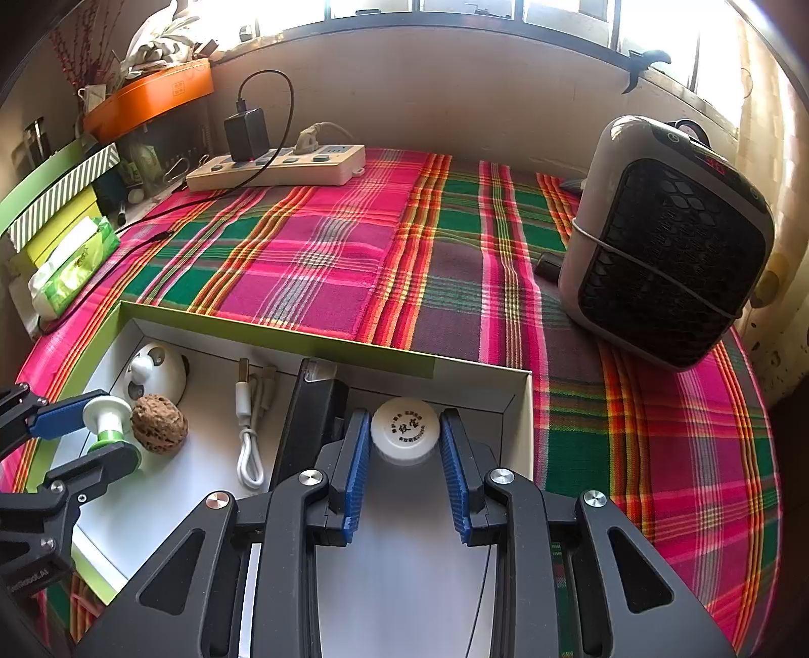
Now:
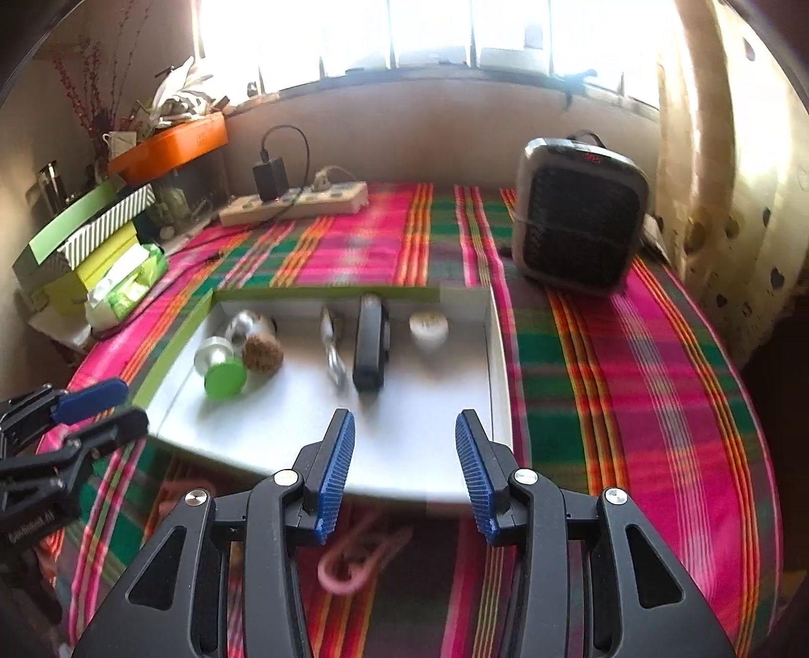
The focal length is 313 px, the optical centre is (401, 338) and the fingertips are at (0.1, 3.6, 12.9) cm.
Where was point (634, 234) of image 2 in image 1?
[745, 297]
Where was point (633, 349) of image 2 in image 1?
[693, 455]
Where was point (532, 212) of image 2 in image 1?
[610, 229]
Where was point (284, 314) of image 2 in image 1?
[201, 350]
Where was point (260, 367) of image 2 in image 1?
[153, 448]
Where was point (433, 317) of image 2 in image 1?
[416, 421]
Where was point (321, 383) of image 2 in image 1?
[231, 483]
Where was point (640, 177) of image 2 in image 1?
[766, 212]
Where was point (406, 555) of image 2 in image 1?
out of view
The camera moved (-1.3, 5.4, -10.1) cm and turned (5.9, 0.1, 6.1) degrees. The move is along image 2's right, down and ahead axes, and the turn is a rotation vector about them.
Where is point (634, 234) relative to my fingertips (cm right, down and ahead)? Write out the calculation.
Match in image 1: (745, 297)
Lens distortion: too large to triangulate
Depth: about 18.8 cm
Right of the camera: about 18.7 cm
Down from the camera: about -8.3 cm
Offset = (right, down, depth) - fingertips = (18.7, -8.3, 18.8) - (0.1, 3.6, 12.9) = (18.6, -11.9, 5.9) cm
Between the fingers? no
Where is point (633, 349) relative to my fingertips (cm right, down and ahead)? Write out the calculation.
Match in image 1: (693, 455)
Lens distortion: too large to triangulate
Depth: about 20.6 cm
Right of the camera: about 19.2 cm
Down from the camera: about 0.9 cm
Offset = (right, down, depth) - fingertips = (19.2, 0.9, 20.6) - (0.1, 3.6, 12.9) = (19.1, -2.7, 7.7) cm
Between the fingers? no
